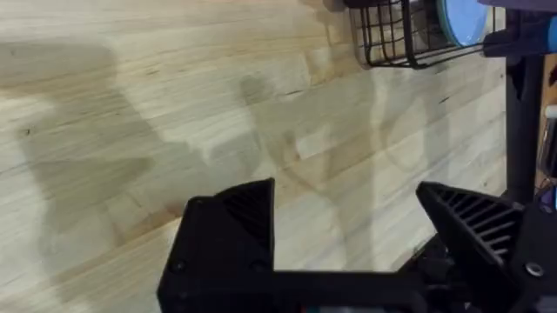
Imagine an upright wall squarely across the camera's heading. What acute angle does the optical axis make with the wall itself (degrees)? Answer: 38
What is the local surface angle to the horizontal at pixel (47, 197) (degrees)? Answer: 0
